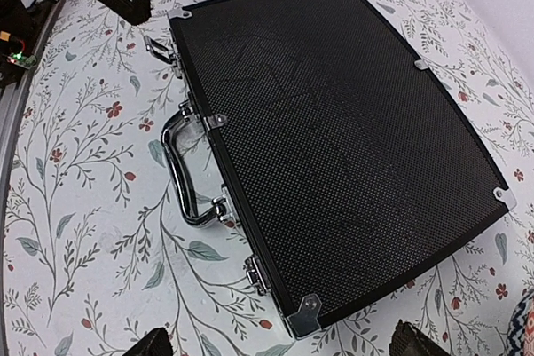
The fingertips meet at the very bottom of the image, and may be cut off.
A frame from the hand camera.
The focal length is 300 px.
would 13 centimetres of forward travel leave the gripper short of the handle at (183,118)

yes

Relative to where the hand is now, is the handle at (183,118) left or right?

left

